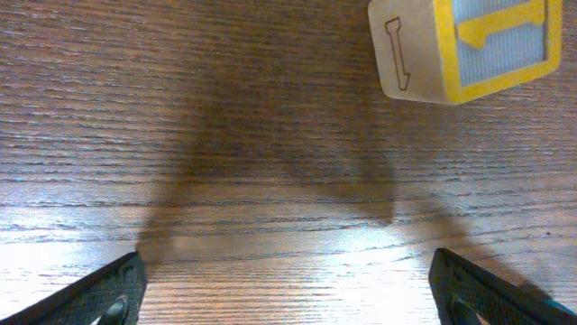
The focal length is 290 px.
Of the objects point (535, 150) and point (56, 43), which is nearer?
point (56, 43)

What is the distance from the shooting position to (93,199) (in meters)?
0.089

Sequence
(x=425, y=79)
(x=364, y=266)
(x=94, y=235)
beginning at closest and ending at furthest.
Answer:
1. (x=425, y=79)
2. (x=94, y=235)
3. (x=364, y=266)

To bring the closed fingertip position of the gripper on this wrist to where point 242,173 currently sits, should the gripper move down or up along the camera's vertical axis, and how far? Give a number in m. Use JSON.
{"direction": "up", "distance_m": 0.030}

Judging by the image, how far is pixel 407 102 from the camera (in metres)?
0.097

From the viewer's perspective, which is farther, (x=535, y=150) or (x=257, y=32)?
(x=535, y=150)

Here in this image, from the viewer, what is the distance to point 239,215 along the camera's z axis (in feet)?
0.321

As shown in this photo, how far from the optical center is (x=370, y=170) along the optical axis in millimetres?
102

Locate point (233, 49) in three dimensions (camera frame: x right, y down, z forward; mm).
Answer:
(-16, -33, 85)

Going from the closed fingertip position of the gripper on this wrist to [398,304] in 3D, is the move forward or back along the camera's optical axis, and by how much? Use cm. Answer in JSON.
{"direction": "forward", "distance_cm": 2.4}

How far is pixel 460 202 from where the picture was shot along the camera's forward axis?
0.111 metres

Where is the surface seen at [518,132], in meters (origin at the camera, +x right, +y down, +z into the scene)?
(0.085, -0.012, 0.107)

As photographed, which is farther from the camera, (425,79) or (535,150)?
(535,150)

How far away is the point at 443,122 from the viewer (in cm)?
10.1

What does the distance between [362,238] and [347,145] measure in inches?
1.43

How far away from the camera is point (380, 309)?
11.9 centimetres

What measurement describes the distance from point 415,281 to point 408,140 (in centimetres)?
5.9

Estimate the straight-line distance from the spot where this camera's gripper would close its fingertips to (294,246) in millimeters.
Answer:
10

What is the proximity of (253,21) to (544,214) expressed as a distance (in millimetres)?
136

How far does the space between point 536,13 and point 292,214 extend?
0.083m

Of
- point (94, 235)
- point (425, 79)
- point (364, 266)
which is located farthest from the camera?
point (364, 266)

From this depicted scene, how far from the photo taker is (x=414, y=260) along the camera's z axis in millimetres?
115

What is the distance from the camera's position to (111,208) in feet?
0.297

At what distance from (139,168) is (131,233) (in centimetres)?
2.2

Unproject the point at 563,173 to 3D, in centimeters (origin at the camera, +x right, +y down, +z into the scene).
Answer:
(10.9, 0.4, 11.6)

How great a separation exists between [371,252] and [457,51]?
7.5 cm

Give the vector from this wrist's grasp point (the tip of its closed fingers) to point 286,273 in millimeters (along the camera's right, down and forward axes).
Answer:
(0, 7, 12)
